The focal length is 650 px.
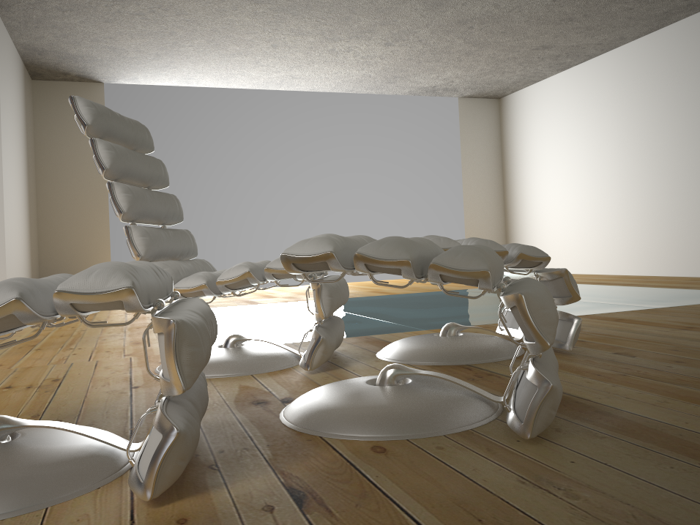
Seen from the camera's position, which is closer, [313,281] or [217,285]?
[313,281]

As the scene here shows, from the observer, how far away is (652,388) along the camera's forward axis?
5.58 feet

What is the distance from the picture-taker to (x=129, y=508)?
1061mm

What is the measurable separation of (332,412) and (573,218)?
6.86m

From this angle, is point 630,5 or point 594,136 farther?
point 594,136

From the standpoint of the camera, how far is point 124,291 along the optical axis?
1039mm

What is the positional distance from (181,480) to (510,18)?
5.62m

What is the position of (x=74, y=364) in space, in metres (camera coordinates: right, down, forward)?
(-1.09, 0.40, 2.61)

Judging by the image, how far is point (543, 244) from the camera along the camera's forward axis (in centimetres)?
830

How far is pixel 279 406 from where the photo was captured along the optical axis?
171cm

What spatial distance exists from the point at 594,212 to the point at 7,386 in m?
6.58

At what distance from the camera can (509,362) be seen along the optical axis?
2.17 metres

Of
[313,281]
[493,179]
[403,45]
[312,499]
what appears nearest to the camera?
[312,499]

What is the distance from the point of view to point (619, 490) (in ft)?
3.38

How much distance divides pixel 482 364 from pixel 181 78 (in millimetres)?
6169

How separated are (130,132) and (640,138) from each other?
573cm

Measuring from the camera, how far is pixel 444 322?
3.41 meters

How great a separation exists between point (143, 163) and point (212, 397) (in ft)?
3.39

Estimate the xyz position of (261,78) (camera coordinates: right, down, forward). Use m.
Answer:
(-1.02, -2.13, 7.47)

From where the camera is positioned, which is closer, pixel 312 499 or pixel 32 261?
pixel 312 499

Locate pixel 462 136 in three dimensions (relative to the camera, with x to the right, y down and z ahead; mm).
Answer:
(1550, -1737, 8872)

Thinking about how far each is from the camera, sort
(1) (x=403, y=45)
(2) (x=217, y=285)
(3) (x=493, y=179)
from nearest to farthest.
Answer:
(2) (x=217, y=285) → (1) (x=403, y=45) → (3) (x=493, y=179)

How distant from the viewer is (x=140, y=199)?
227cm
